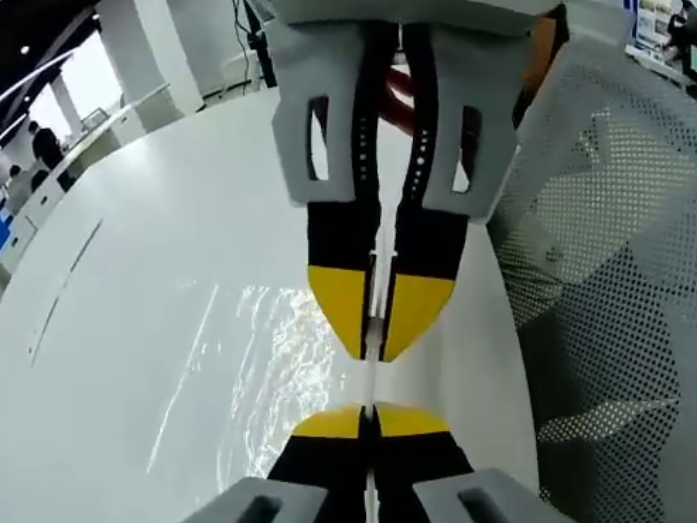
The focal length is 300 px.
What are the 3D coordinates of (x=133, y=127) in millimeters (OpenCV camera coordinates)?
(-2330, -1435, 2363)

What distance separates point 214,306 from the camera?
22.6 centimetres

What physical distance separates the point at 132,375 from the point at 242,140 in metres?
0.380

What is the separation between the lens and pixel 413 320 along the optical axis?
110 mm

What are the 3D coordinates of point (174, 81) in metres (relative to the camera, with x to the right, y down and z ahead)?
(-2.443, -2.493, 3.072)

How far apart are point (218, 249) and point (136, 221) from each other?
21.3 cm

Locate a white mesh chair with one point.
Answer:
[638,279]

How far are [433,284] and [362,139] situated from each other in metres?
0.056

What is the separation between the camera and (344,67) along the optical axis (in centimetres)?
7.7

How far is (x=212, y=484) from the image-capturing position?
134 mm

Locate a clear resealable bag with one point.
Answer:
(263,349)

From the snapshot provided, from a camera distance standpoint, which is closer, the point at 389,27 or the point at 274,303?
the point at 389,27

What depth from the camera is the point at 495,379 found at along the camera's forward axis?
0.150 meters

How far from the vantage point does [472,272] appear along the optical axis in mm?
201

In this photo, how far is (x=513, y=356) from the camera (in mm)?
156

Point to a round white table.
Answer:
(101, 406)

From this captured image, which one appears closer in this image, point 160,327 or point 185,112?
point 160,327

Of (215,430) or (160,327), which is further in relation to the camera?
(160,327)

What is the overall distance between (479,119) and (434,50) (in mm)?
25

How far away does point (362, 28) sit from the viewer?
70mm
